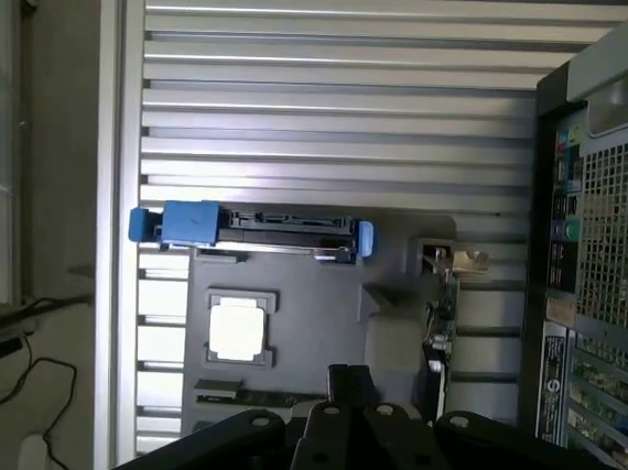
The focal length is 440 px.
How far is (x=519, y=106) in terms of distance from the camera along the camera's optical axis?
0.358 metres

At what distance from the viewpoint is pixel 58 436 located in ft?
3.975

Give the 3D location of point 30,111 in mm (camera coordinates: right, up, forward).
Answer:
(-777, 338, 1190)

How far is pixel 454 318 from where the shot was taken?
277mm

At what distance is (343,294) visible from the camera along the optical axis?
0.354m

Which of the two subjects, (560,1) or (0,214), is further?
(0,214)

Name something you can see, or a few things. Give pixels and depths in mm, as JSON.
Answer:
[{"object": "ram", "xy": [252, 396], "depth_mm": 350}]

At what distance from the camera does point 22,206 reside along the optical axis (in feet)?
3.889

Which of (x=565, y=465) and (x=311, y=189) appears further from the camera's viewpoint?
(x=311, y=189)

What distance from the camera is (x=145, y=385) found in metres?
0.365

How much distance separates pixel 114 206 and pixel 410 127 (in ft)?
0.844

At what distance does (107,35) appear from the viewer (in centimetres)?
36.7

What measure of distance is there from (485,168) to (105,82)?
32.5 cm

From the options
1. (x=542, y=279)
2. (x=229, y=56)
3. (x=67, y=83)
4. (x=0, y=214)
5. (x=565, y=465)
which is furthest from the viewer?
(x=67, y=83)

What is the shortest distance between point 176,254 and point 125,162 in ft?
0.294

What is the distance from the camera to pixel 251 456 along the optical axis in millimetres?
94

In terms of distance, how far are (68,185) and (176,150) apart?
0.993 meters

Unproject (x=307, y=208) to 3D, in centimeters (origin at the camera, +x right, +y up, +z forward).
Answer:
(-0.5, 2.2, 36.2)
